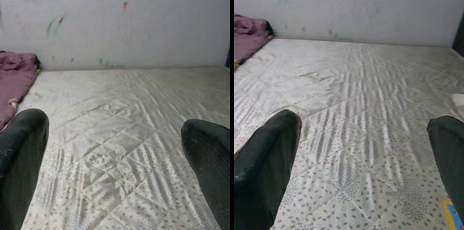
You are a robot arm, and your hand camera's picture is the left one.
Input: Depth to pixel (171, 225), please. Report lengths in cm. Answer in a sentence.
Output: The camera sees pixel (171, 225) at a depth of 47.9 centimeters.
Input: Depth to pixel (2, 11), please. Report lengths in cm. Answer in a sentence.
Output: The camera sees pixel (2, 11) at a depth of 118.0 centimeters.
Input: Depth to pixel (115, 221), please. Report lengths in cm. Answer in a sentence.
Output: The camera sees pixel (115, 221) at a depth of 48.3 centimeters.
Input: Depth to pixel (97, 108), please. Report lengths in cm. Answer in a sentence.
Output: The camera sees pixel (97, 108) at a depth of 92.7 centimeters.
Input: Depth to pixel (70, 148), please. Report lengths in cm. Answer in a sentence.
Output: The camera sees pixel (70, 148) at a depth of 69.7 centimeters.
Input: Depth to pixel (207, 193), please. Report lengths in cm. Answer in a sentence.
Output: The camera sees pixel (207, 193) at a depth of 8.7 centimeters.
